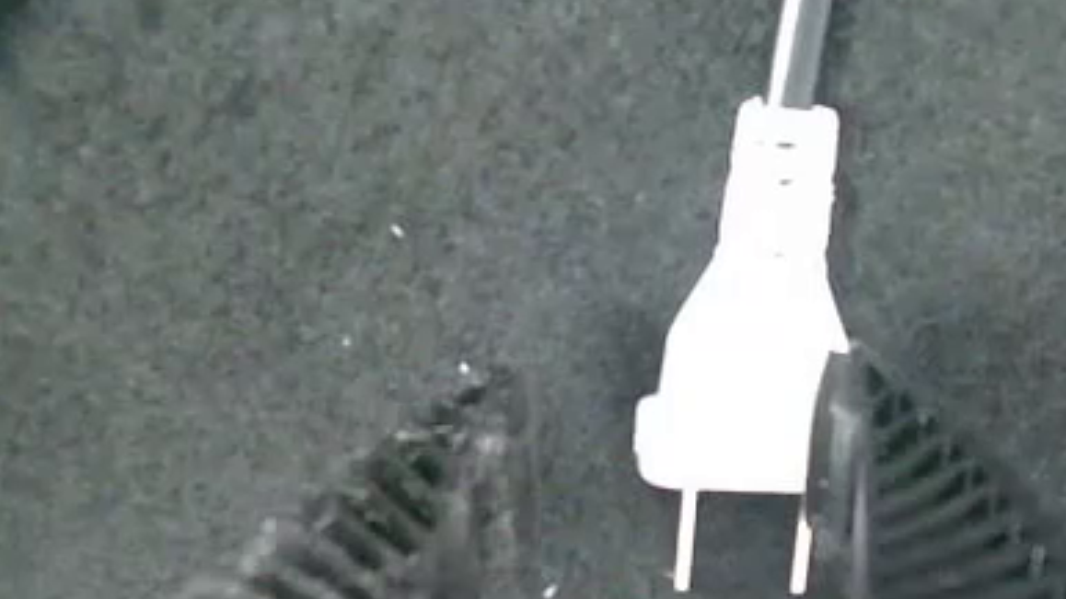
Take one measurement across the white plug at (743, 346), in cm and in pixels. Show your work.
True size ≈ 1.5 cm
Endpoints: (671, 325), (822, 369)
Size in the image = √((822 - 671)² + (369 - 325)²) = 157 px
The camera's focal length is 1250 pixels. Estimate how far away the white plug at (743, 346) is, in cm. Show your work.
Distance from the camera = focal length · true size / size in the image = 1250 · 1.5 / 157 = 11.9 cm
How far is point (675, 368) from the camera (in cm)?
12.3
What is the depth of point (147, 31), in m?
0.119
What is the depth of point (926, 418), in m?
0.111
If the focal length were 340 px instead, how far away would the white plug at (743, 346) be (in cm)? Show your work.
Distance from the camera = focal length · true size / size in the image = 340 · 1.5 / 157 = 3.2 cm
